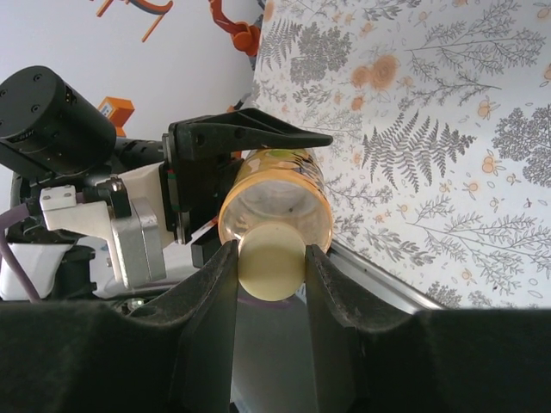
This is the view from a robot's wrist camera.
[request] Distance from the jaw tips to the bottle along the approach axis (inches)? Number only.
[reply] 1.1
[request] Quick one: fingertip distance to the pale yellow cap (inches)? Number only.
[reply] 0.4
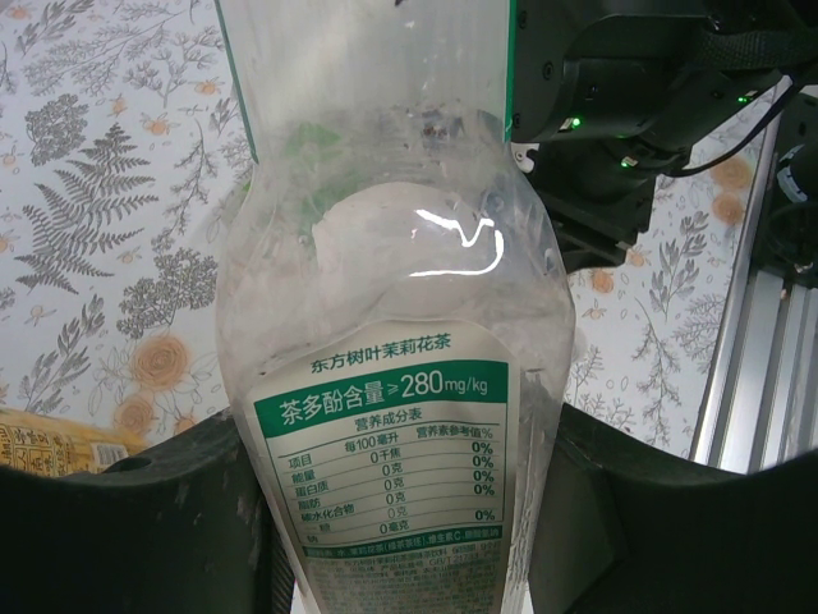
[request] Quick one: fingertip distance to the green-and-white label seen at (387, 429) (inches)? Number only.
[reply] 2.8
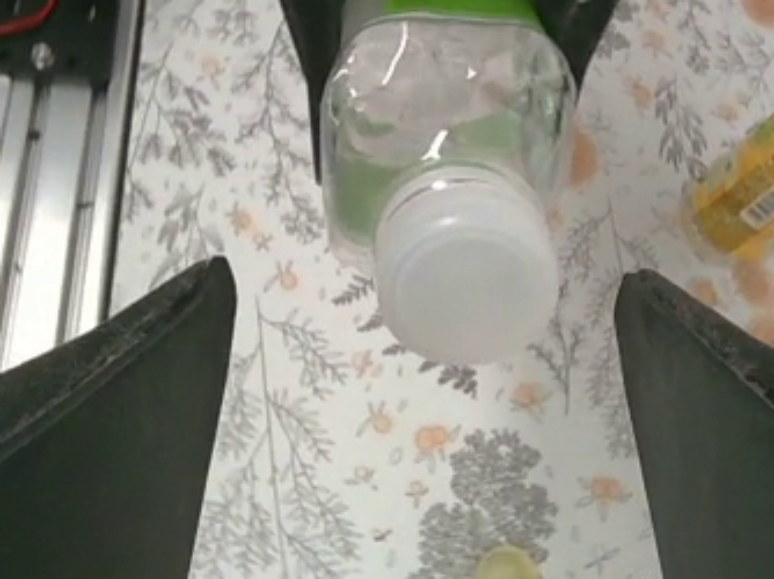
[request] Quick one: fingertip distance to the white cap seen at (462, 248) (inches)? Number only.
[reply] 0.4
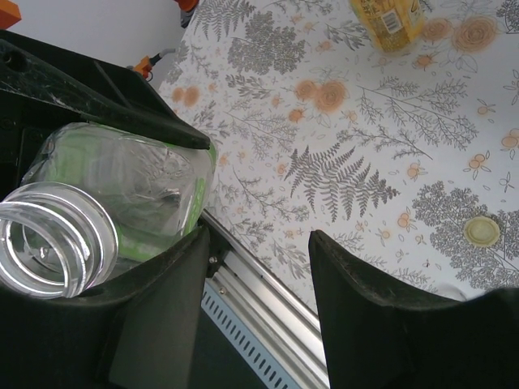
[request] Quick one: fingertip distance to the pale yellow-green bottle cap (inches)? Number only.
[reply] 11.5
